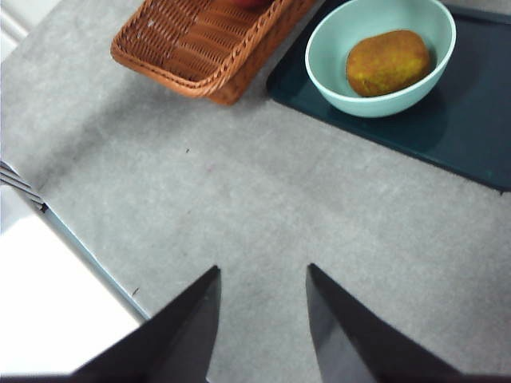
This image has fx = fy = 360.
[request] I need to point straight at the dark rectangular plate seen at 471,120. How much left/right, how much up/down?
[reply] Right 17.6 centimeters / up 1.7 centimeters
[request] Gripper needs to face the mint-green bowl seen at 335,48. What's the shift across and up/down?
[reply] Right 7.1 centimeters / up 7.4 centimeters
[request] Need the left-right offset of the brown oval fruit seen at 387,63 wrt the fingertips.
[reply] Right 10.5 centimeters
[request] How far is the mint-green bowl seen at 335,48 in front of your fingers, counting only the gripper's forward direction?
[reply] 27.3 centimeters
[request] the move, not forward, that aims the claw at the wicker basket seen at 200,41?
[reply] Left 7.8 centimeters / up 8.3 centimeters
[request] how far till the fingertips are even with the wicker basket seen at 200,41
[reply] 39.6 centimeters
[request] Up or down in the image to point at the brown oval fruit seen at 387,63?
[reply] Up
[request] Guess how far the brown oval fruit seen at 387,63 is from the lens.
[reply] 30.2 centimeters
